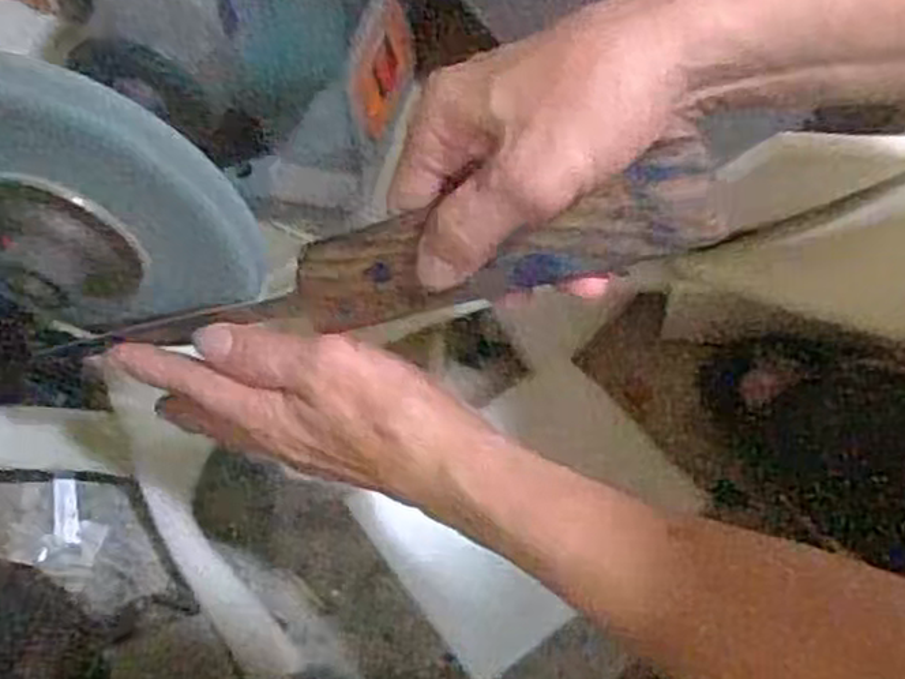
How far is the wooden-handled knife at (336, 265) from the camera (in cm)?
37.8
